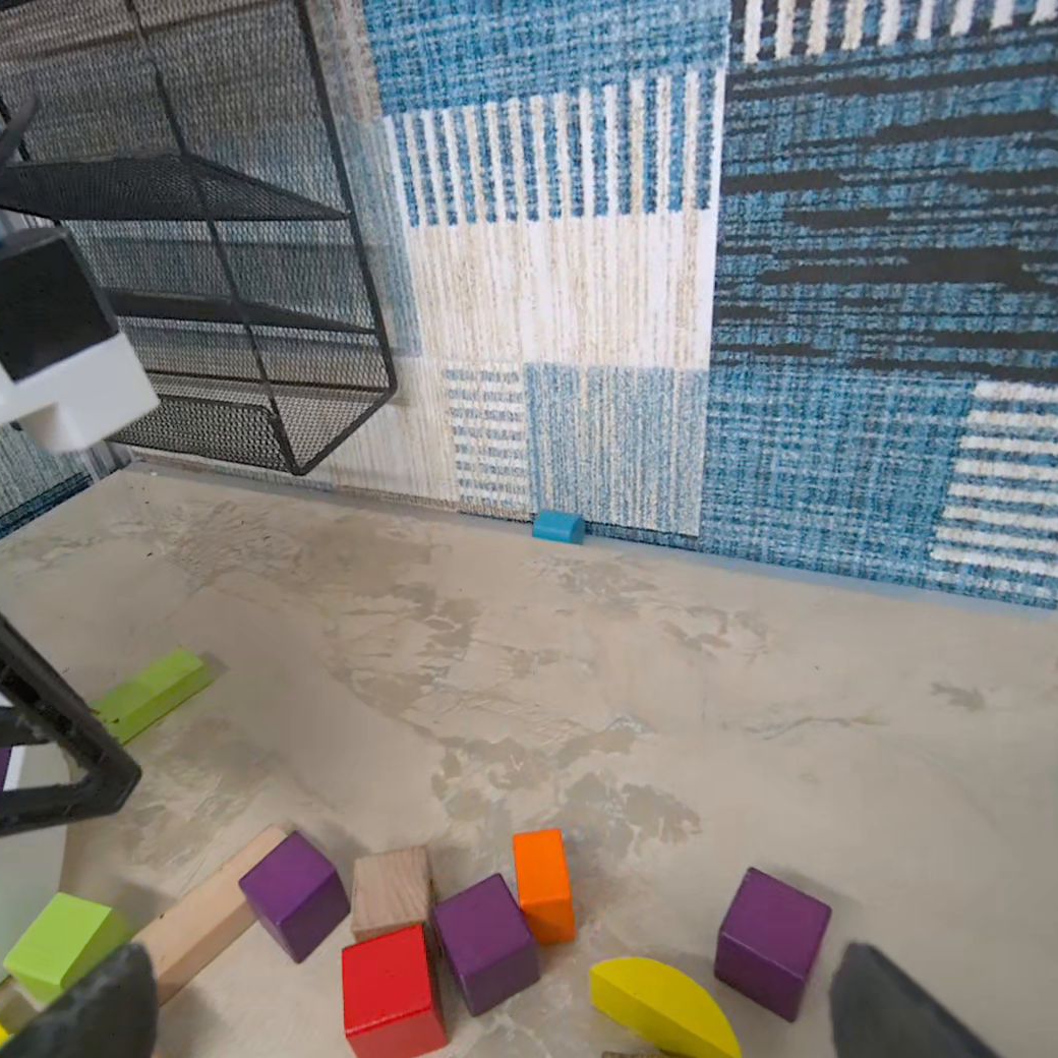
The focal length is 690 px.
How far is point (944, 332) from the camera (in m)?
0.363
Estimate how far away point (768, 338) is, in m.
0.403
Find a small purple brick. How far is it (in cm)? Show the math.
Position in the image: (294, 887)
Edges: (263, 858), (330, 932)
Apparent span = √((330 - 263)² + (932 - 858)²) = 100 px
True span ≈ 4.0 cm
Depth = focal length × true span / apparent span = 690 × 4.0 / 100 = 27.6 cm
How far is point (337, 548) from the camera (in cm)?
52.7
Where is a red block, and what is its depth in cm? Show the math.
Position in the image: (396, 1027)
Edges: (343, 1010), (436, 987)
Apparent span = √((436 - 343)² + (1010 - 987)²) = 96 px
True span ≈ 3.3 cm
Depth = focal length × true span / apparent span = 690 × 3.3 / 96 = 23.7 cm
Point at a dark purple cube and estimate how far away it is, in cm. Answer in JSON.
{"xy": [775, 922], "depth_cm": 23.8}
